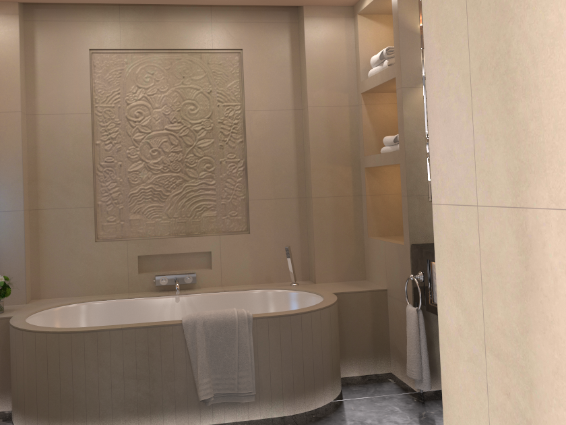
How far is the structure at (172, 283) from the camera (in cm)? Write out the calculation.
Edges: (154, 283), (196, 281)
Physical size ≈ 28.2 cm
Size in the image = √((196 - 154)² + (283 - 281)²) = 42 px
Focal length ≈ 600 px
Depth = focal length × physical size / size in the image = 600 × 28.2 / 42 = 402.9 cm
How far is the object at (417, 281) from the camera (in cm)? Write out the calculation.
Edges: (421, 271), (417, 309)
Physical size ≈ 21.7 cm
Size in the image = √((421 - 417)² + (309 - 271)²) = 38 px
Depth = focal length × physical size / size in the image = 600 × 21.7 / 38 = 342.6 cm
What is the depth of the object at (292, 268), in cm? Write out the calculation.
Edges: (286, 246), (294, 285)
Physical size ≈ 27.8 cm
Size in the image = √((294 - 286)² + (285 - 246)²) = 40 px
Depth = focal length × physical size / size in the image = 600 × 27.8 / 40 = 417.0 cm
